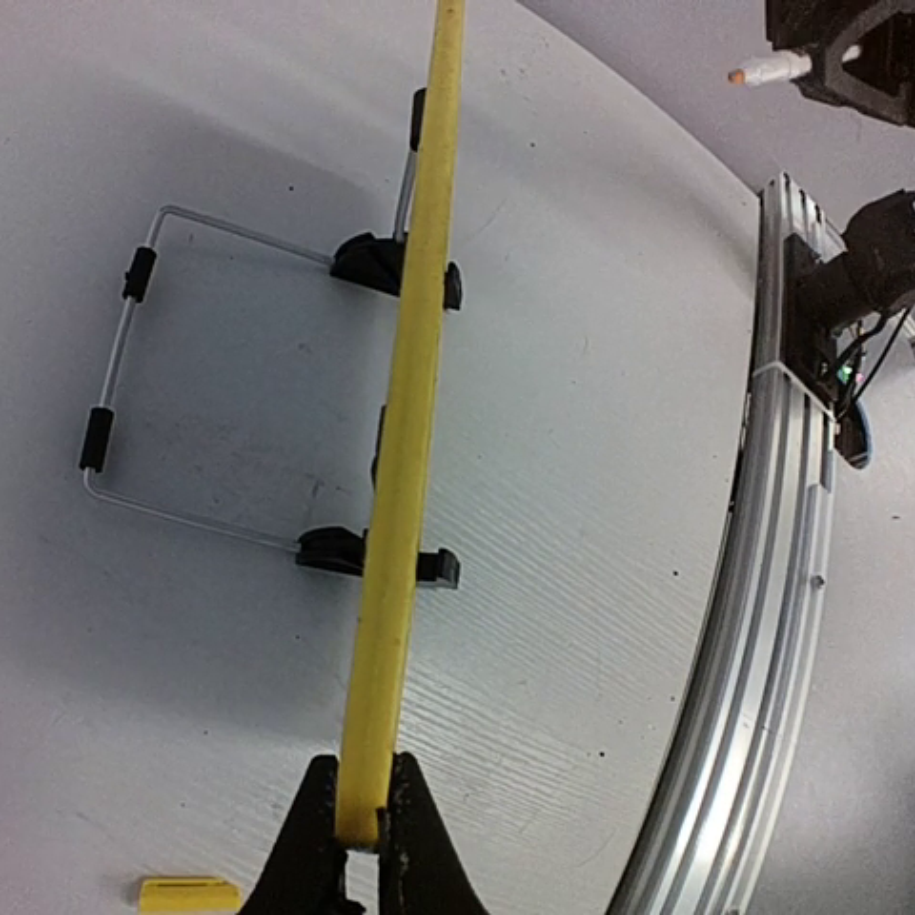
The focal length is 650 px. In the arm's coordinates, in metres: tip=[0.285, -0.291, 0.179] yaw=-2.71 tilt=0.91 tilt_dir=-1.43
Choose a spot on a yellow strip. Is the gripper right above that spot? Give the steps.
Yellow strip: at (378, 668)
Spot straight below the gripper: (223, 731)
Error right in the image ≈ -0.010 m (measured in the arm's xy plane; from this camera angle, the point appears right of the landing spot)
Error up in the image ≈ 0.016 m
Image right, in the arm's axes = (cos(yaw), sin(yaw)) = (cos(-2.71), sin(-2.71)) = (-0.908, -0.418)
Image up, in the arm's axes = (-sin(yaw), cos(yaw)) = (0.418, -0.908)
Move = error right × image right + error up × image up = -0.010 × (-0.908, -0.418) + 0.016 × (0.418, -0.908) = (0.016, -0.010) m
Target = tip + move = (0.285, -0.291) + (0.016, -0.010) = (0.301, -0.301) m
Length of the move = √(0.016² + (-0.010)²) = 0.019 m
Lined up (within 0.02 m)? 0.019 < 0.02, so yes
